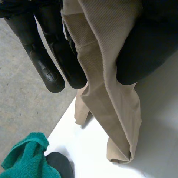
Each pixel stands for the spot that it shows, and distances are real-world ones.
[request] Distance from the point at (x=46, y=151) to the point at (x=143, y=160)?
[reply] 44.5 cm
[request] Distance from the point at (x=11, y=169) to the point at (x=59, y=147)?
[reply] 19.3 cm
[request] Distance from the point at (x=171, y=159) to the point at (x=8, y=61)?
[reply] 62.8 cm
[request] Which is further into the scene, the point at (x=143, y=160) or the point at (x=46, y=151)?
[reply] The point at (x=46, y=151)
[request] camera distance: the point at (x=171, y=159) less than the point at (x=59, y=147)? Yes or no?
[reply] Yes
